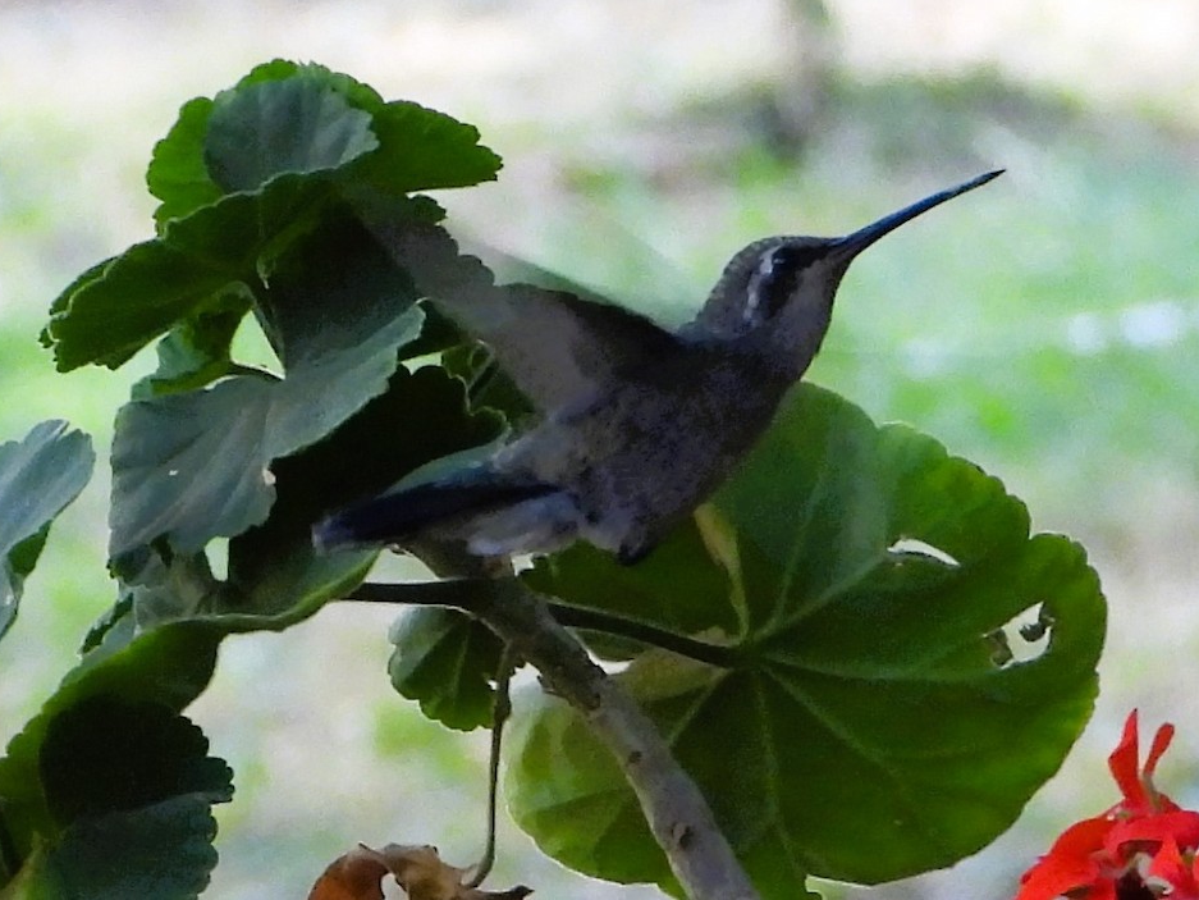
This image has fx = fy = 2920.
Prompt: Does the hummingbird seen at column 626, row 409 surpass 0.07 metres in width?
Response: No

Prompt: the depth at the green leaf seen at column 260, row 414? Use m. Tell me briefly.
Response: Looks like 0.342 metres.

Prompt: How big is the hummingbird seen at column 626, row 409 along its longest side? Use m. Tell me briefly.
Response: About 0.102 metres, I think.

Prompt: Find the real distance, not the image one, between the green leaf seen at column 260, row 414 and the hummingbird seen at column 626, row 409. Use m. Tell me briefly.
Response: About 0.061 metres apart.

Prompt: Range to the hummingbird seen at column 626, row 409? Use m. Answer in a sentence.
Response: It's about 0.387 metres away.

